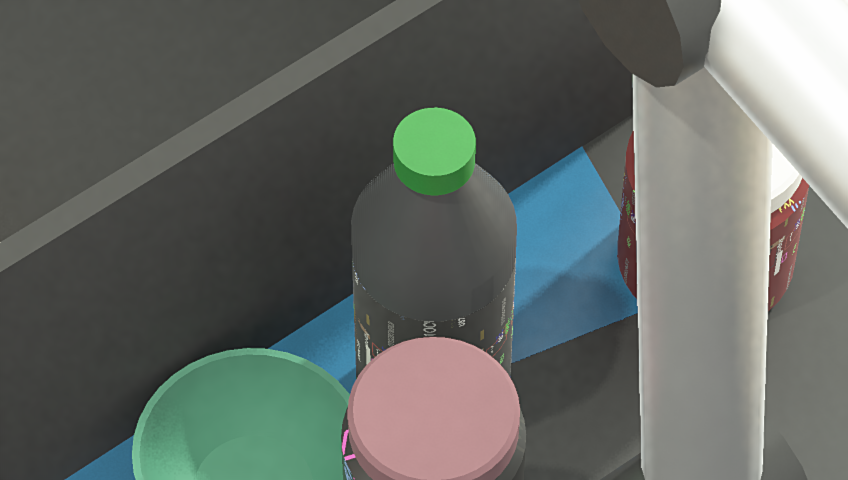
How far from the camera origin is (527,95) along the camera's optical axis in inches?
52.71

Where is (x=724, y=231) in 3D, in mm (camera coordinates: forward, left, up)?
(1015, -94, 3)

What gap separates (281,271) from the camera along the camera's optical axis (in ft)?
4.300

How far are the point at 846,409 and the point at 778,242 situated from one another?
8.1cm

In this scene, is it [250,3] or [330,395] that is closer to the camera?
[330,395]

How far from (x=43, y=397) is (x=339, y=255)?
0.146 metres

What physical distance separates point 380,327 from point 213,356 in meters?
0.092

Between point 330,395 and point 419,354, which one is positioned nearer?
point 419,354

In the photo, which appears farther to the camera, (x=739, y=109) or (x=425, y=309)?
(x=425, y=309)

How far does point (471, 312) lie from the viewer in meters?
1.230

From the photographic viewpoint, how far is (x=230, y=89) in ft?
4.655

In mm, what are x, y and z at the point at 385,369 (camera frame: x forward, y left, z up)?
(1183, 14, -47)

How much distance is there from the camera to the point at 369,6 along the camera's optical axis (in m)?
1.443

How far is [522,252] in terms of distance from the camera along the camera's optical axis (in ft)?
4.517

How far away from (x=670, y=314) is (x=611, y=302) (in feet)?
1.012

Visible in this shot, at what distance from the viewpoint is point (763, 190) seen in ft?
3.326

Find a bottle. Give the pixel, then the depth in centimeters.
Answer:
(433,245), 120.2 centimeters

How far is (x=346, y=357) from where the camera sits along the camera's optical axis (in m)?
1.349
